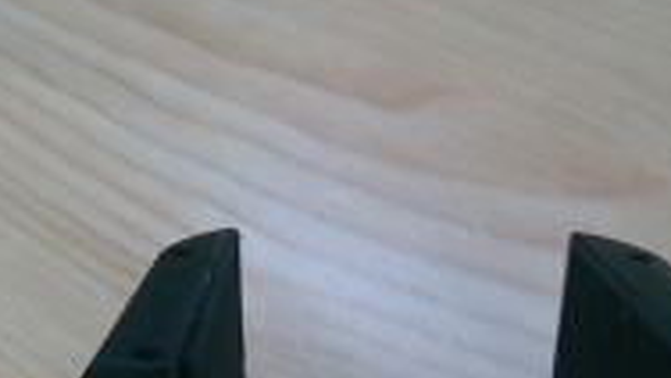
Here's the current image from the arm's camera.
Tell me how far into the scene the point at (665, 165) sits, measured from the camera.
16.9 cm

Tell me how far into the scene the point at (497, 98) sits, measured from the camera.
18.3 cm

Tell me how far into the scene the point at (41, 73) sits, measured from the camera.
19.7 cm

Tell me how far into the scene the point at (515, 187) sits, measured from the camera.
16.8 cm

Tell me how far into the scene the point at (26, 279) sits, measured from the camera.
16.1 cm

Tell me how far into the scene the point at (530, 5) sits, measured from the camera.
20.2 cm

